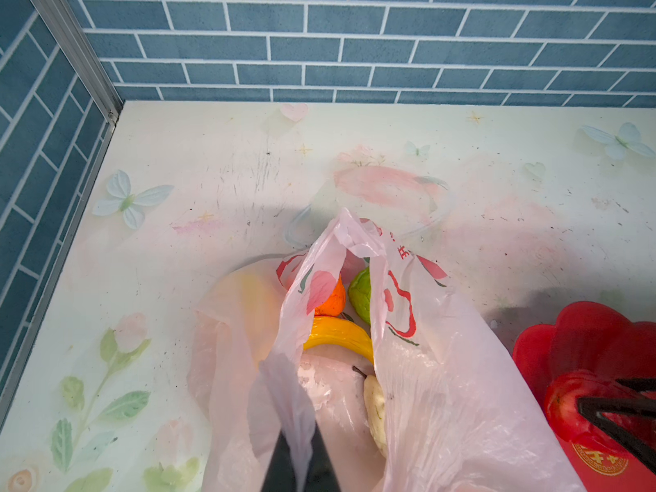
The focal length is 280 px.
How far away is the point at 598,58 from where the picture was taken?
22.90 inches

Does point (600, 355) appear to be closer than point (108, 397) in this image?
No

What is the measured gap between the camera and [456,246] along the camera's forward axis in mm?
426

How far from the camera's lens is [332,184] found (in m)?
0.457

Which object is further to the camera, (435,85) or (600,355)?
(435,85)

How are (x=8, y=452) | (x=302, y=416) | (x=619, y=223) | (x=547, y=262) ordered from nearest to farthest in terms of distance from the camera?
(x=302, y=416) → (x=8, y=452) → (x=547, y=262) → (x=619, y=223)

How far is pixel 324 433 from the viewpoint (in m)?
0.286

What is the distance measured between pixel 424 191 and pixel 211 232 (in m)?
0.339

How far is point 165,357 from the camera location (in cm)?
30.2

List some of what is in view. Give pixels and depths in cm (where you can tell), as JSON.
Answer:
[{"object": "yellow banana", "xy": [340, 334], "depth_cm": 31.4}, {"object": "orange fruit", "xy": [333, 301]}, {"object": "red fruit", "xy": [566, 405], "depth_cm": 27.5}]

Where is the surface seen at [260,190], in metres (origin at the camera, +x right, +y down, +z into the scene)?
(-0.110, -0.080, 0.436)

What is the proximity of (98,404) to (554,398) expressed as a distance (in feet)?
1.573

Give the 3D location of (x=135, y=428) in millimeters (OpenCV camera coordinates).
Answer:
(-210, 185, 264)

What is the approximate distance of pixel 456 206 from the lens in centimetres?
46.3

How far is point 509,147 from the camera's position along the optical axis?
0.544 m

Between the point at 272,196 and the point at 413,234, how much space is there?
221 mm

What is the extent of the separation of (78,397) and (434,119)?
673 mm

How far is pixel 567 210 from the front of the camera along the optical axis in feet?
1.589
